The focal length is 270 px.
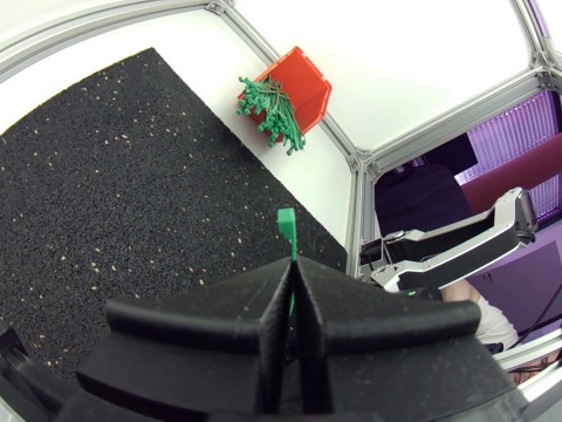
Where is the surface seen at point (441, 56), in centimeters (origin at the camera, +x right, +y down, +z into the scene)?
(45.3, -42.7, 55.2)

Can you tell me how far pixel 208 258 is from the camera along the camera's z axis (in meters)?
0.330

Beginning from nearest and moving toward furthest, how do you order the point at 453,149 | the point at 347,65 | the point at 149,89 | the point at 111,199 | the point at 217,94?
1. the point at 111,199
2. the point at 149,89
3. the point at 217,94
4. the point at 347,65
5. the point at 453,149

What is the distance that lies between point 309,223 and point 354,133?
439 mm

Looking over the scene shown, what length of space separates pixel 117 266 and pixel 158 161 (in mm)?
150

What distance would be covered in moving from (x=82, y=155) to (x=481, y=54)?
3.042 ft

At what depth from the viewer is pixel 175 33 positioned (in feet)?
1.433

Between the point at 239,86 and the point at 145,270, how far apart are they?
44.3 centimetres

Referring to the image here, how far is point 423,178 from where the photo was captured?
98.0cm

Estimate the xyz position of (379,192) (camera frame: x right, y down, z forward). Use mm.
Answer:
(429, -75, 1094)

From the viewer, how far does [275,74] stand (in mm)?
608

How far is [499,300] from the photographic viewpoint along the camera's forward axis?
226.5 cm

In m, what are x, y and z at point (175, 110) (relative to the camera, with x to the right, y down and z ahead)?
(-0.166, -0.152, 0.368)

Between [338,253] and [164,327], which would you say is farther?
[338,253]

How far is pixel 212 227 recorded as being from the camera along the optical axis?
0.352 meters

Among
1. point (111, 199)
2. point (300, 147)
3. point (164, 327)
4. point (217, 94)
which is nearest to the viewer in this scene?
point (164, 327)

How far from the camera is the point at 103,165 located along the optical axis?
258mm

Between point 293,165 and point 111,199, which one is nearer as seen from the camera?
point 111,199

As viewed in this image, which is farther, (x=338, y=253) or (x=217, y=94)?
(x=338, y=253)

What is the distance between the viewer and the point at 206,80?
46.2 centimetres

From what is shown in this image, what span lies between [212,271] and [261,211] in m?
0.144

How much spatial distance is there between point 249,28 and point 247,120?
0.345 metres

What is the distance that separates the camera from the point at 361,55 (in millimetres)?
631
